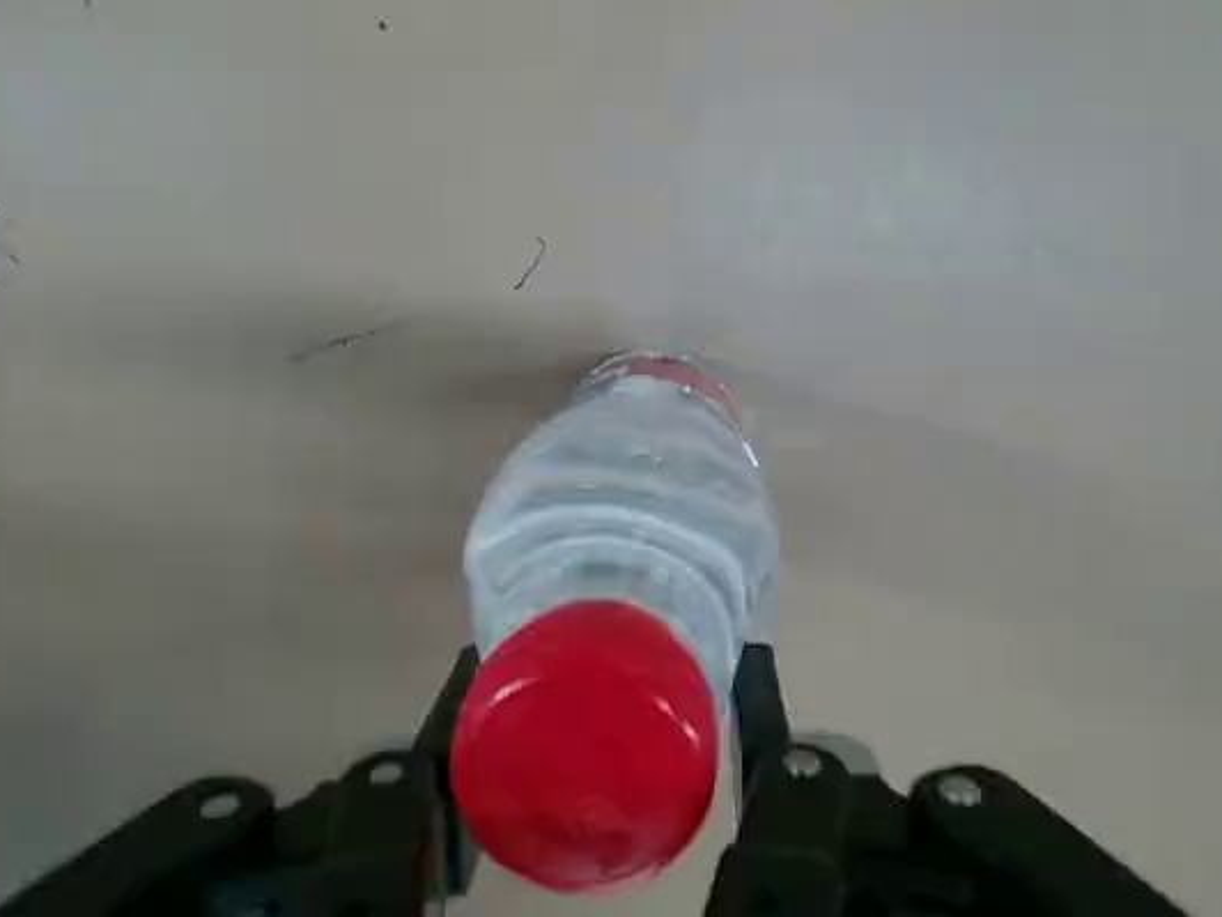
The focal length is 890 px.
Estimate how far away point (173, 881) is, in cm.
9.3
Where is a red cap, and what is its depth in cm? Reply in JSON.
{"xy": [584, 761], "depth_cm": 11.5}
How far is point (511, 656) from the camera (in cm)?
11.9
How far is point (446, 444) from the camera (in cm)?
31.9
